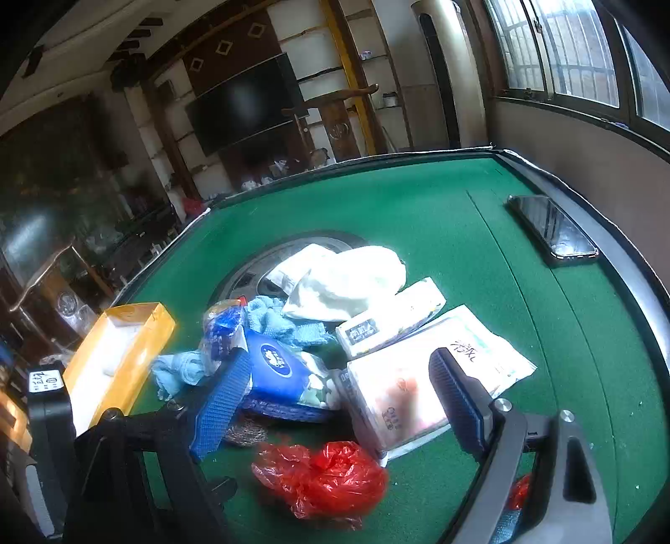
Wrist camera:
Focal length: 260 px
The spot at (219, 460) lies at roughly 14.9 centimetres from the camera.
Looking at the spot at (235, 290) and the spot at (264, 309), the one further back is the spot at (235, 290).
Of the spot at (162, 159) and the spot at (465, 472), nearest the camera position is the spot at (465, 472).
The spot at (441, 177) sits 43.5 centimetres from the camera.
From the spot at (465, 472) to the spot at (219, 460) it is 17.4 centimetres.
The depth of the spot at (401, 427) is 10.6 centimetres.
